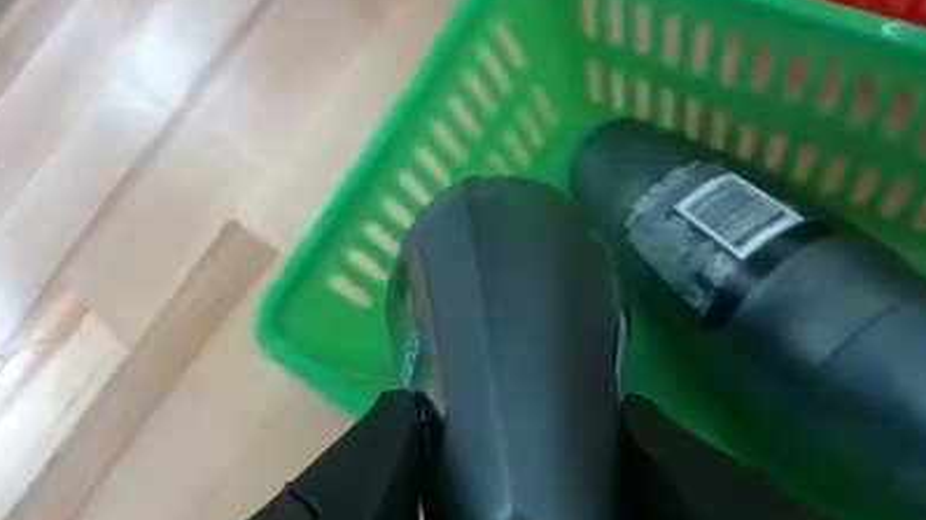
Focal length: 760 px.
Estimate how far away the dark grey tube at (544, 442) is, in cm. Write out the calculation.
True size: about 2.2 cm
Edge pixels: (440, 447), (619, 440)
Size in the image = sqrt((619 - 440)^2 + (447 - 440)^2) = 179 px
Distance from the camera = focal length * true size / size in the image = 760 * 2.2 / 179 = 9.3 cm
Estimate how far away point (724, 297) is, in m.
0.151
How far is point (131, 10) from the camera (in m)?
0.289
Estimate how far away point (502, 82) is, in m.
0.178
